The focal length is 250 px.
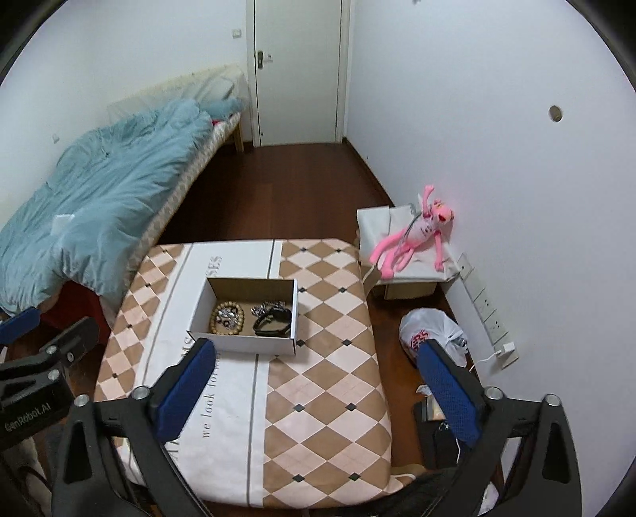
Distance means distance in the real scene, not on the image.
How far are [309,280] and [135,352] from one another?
414 mm

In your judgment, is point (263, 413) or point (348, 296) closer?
point (263, 413)

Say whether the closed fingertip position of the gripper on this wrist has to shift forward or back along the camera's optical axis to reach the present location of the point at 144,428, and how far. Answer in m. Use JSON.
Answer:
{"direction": "back", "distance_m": 0.082}

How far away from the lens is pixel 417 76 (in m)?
0.832

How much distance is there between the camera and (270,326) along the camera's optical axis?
45.0 cm

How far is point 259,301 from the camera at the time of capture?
19.01 inches

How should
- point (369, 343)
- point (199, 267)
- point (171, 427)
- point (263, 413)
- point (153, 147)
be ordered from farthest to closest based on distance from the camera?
point (153, 147)
point (199, 267)
point (369, 343)
point (263, 413)
point (171, 427)

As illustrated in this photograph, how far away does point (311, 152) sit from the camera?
2188mm

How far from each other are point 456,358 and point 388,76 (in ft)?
5.098

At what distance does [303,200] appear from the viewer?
1.581m

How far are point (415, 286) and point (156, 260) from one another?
0.901m

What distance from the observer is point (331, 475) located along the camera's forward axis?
0.272 m

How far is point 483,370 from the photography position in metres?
0.668

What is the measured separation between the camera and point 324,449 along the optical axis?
30.2cm

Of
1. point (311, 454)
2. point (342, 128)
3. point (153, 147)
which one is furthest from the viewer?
point (342, 128)

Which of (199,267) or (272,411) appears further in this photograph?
(199,267)

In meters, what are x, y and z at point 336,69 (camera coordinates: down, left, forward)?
(-1.906, -0.198, 1.749)

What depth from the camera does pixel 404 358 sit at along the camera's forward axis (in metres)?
0.846

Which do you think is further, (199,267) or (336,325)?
(199,267)

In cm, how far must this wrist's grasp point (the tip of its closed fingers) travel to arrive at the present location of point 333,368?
30.0

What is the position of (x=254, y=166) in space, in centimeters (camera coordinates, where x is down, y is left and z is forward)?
(-90.9, 54.2, 196.6)

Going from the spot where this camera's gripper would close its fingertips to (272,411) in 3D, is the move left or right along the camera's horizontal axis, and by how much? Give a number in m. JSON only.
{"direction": "left", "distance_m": 0.072}

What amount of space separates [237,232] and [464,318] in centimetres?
123.2

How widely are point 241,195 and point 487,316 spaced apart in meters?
1.617

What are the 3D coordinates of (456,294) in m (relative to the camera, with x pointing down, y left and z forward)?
(0.097, -0.559, 0.863)

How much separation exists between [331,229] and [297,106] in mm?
1545

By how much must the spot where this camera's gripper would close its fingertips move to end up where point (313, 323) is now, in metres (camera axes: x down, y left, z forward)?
(0.064, 0.007, 0.330)
